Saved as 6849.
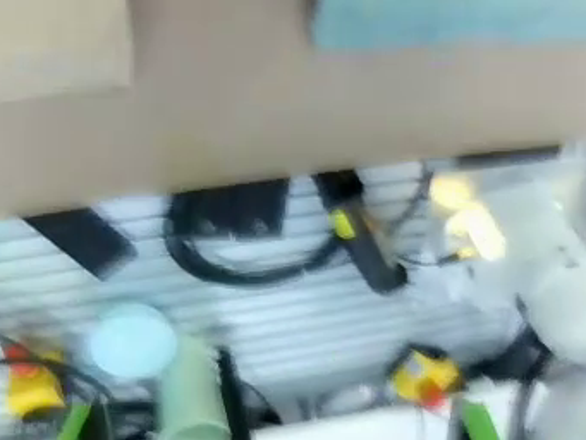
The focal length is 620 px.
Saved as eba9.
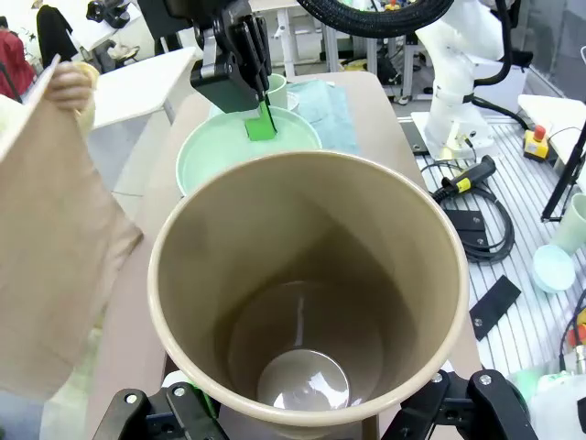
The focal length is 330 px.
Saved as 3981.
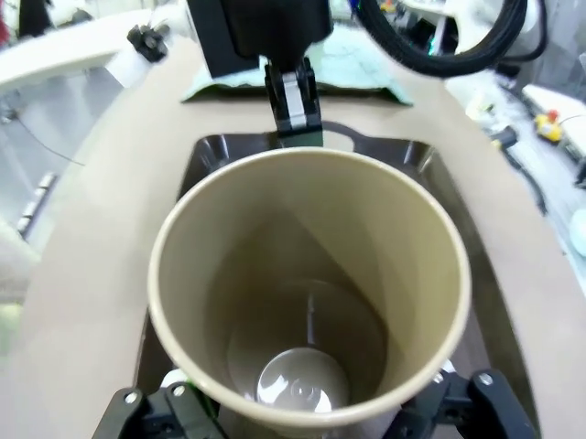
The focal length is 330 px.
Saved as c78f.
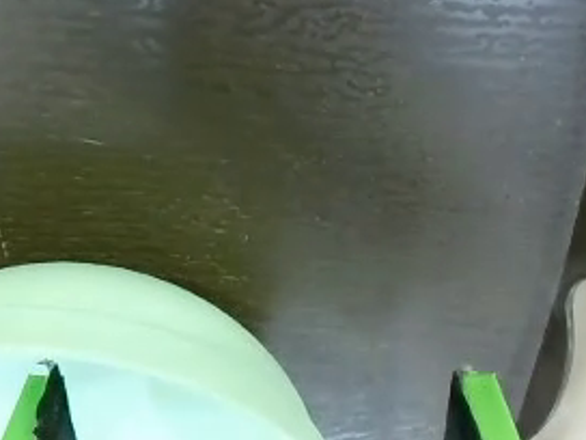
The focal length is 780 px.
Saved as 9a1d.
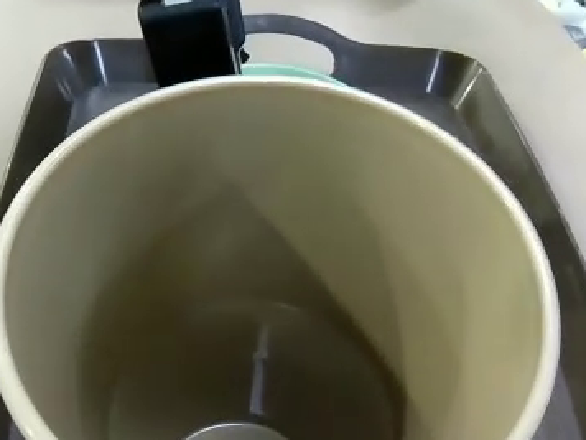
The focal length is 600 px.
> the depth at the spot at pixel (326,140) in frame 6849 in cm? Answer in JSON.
{"estimate_cm": 53.7}
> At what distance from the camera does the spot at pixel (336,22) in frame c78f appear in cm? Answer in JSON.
{"estimate_cm": 14.7}
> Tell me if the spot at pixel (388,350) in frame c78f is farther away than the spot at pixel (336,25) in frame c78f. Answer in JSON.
{"estimate": true}
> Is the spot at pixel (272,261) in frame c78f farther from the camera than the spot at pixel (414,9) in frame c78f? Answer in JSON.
{"estimate": true}
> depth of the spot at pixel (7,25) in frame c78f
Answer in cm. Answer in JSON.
{"estimate_cm": 14.3}
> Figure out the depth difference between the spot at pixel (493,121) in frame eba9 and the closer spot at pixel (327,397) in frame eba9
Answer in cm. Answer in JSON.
{"estimate_cm": 79.2}
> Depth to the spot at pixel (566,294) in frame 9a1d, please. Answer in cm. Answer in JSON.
{"estimate_cm": 28.0}
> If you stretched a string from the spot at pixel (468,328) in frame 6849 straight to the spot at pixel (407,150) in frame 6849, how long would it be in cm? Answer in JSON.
{"estimate_cm": 51.3}
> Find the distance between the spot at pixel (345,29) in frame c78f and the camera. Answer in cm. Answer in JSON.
{"estimate_cm": 14.8}
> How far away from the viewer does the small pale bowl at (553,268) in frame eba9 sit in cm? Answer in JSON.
{"estimate_cm": 54.3}
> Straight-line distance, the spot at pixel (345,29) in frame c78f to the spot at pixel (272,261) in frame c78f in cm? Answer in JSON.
{"estimate_cm": 5.8}
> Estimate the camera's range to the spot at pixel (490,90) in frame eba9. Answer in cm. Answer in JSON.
{"estimate_cm": 195.7}
